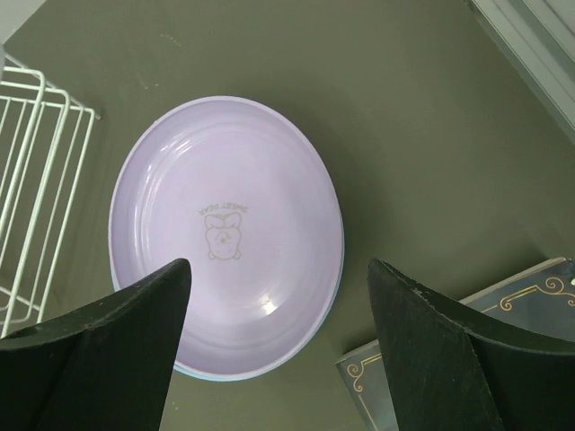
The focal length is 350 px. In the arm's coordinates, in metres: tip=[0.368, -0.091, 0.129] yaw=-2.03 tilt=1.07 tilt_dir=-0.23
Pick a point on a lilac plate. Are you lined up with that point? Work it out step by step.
Lilac plate: pixel (225, 189)
Where the gripper would land, going straight down: (330, 268)
Offset right in the image ≈ -0.084 m
Offset up in the image ≈ 0.061 m
Image right, in the arm's axes = (cos(yaw), sin(yaw)) = (cos(-2.03), sin(-2.03)) = (-0.443, -0.896)
Image up, in the arm's axes = (-sin(yaw), cos(yaw)) = (0.896, -0.443)
Move = offset right × image right + offset up × image up = -0.084 × (-0.443, -0.896) + 0.061 × (0.896, -0.443) = (0.092, 0.048) m
Goal = tip + move = (0.368, -0.091) + (0.092, 0.048) = (0.460, -0.043) m
Length of the move = √(0.092² + 0.048²) = 0.104 m
Lined up (within 0.02 m)? 0.104 ≥ 0.02, so no
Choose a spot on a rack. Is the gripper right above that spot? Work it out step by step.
Rack: pixel (47, 126)
Where the gripper would land, going straight down: (330, 268)
Offset right in the image ≈ -0.318 m
Offset up in the image ≈ 0.153 m
Image right, in the arm's axes = (cos(yaw), sin(yaw)) = (cos(-2.03), sin(-2.03)) = (-0.443, -0.896)
Image up, in the arm's axes = (-sin(yaw), cos(yaw)) = (0.896, -0.443)
Move = offset right × image right + offset up × image up = -0.318 × (-0.443, -0.896) + 0.153 × (0.896, -0.443) = (0.278, 0.217) m
Goal = tip + move = (0.368, -0.091) + (0.278, 0.217) = (0.646, 0.126) m
Length of the move = √(0.278² + 0.217²) = 0.353 m
Lined up (within 0.02 m)? 0.353 ≥ 0.02, so no
